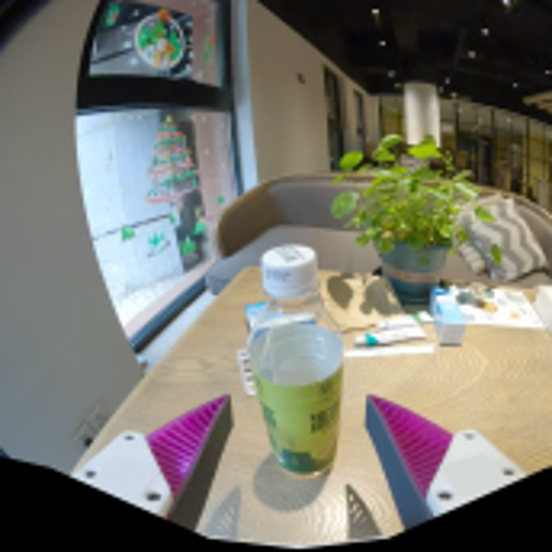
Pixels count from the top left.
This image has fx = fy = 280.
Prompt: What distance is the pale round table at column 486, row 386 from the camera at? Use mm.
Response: about 271 millimeters

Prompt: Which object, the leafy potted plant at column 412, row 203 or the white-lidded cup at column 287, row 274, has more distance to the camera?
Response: the leafy potted plant

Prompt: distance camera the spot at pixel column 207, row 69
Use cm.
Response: about 124.3 centimeters

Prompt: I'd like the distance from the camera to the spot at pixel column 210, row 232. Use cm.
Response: about 155.1 centimeters

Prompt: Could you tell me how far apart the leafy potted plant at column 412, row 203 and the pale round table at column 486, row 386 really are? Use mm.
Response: about 304 millimeters

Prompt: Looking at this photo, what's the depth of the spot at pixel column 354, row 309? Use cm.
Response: about 45.3 centimeters

